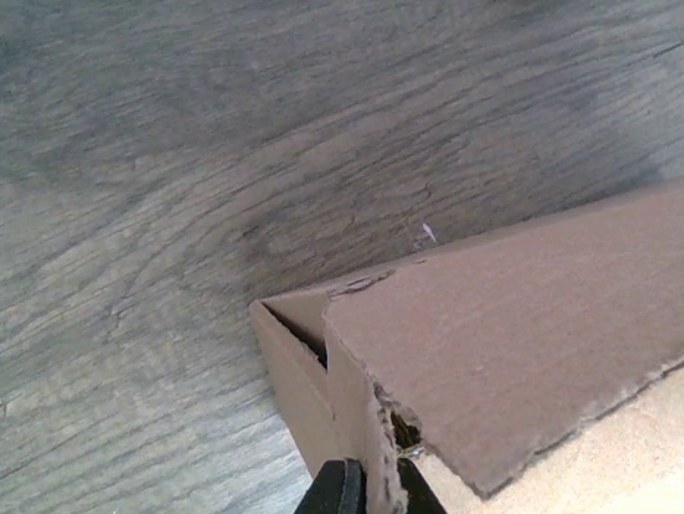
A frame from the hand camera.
### What is the depth value of the surface at (248, 151)?
Approx. 294 mm.

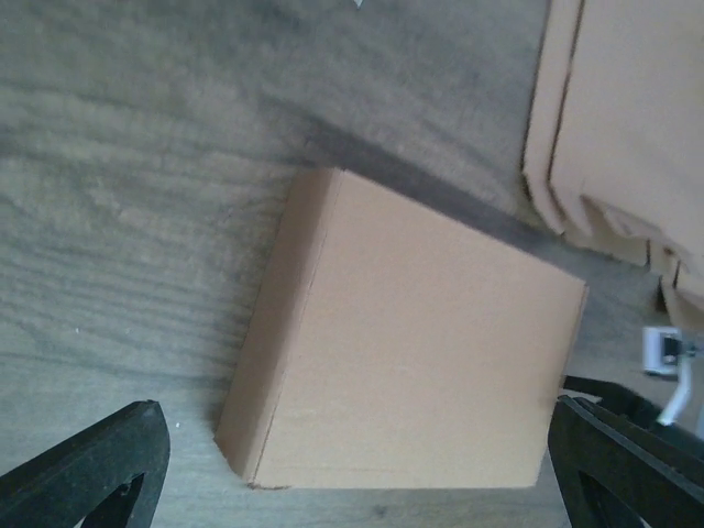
### What is the depth value of the surface at (45, 428)?
Approx. 233 mm.

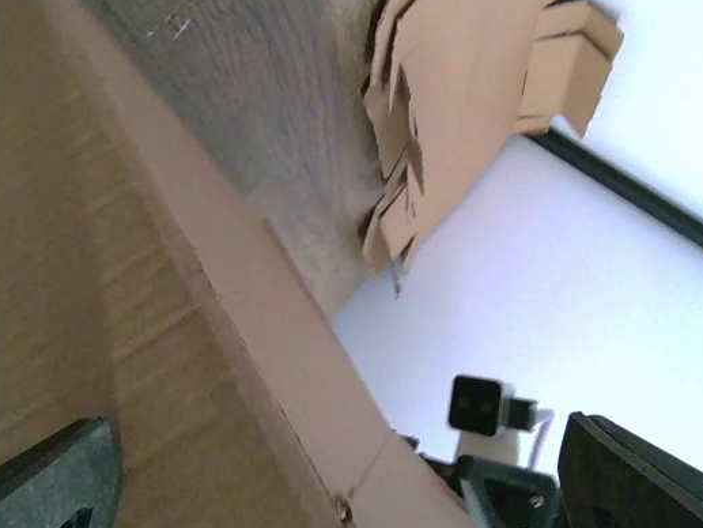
### What is the depth value of the surface at (548, 515)?
Approx. 324 mm.

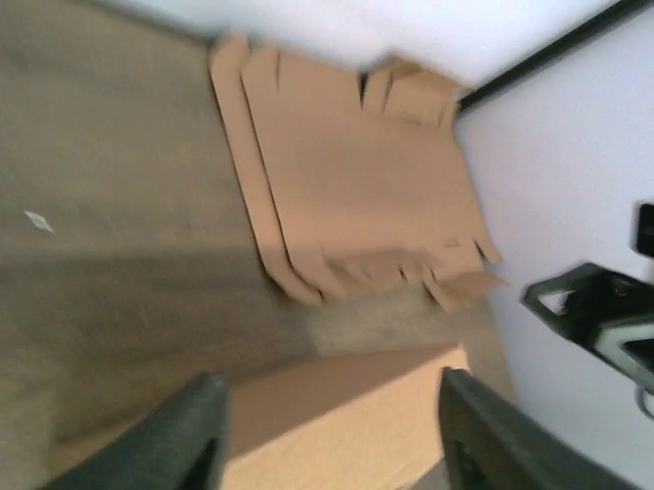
### What is the depth value of the surface at (619, 166)?
Approx. 696 mm.

